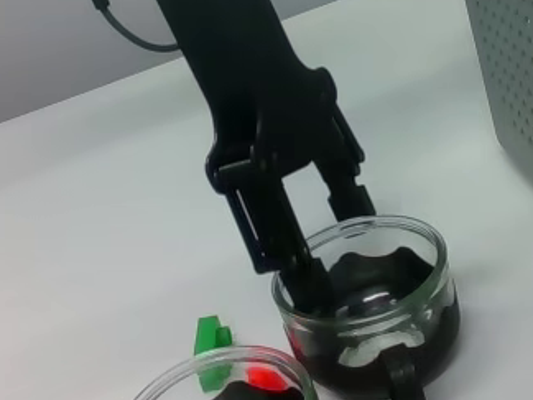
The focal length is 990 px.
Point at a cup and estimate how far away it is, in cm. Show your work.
Position in the image: (380, 344)
Edge pixels: (333, 389), (403, 218)
Apparent size = sqrt((403 - 333)^2 + (389 - 218)^2) = 185 px
Actual size: about 8.3 cm
Distance = focal length * actual size / apparent size = 990 * 8.3 / 185 = 44.4 cm
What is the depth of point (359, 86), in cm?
70.5
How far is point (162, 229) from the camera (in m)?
0.602
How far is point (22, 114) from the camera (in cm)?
90.3
